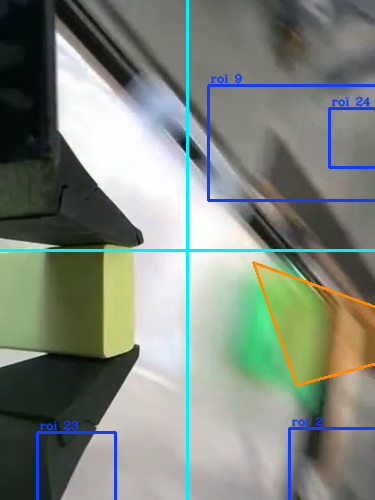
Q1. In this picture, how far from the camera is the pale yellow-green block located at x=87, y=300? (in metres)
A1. 0.09 meters or so.

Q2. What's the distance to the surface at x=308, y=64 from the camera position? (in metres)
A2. I'd estimate 2.98 meters.

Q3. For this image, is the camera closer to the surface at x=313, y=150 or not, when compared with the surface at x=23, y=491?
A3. no

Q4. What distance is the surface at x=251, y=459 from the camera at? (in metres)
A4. Roughly 0.43 meters from the viewpoint.

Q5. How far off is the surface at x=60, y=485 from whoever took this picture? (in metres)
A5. It's 0.06 meters away.

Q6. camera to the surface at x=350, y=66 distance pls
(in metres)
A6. Maybe 3.31 meters.

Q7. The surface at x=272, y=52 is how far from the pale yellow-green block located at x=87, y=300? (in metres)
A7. They're about 2.91 meters apart.

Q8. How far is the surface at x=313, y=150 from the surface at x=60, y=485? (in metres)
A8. Straight line: 3.09 meters.

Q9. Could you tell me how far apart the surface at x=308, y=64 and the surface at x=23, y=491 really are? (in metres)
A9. Around 3.53 meters, point to point.

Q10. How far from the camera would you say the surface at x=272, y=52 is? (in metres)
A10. Its depth is about 2.53 meters.

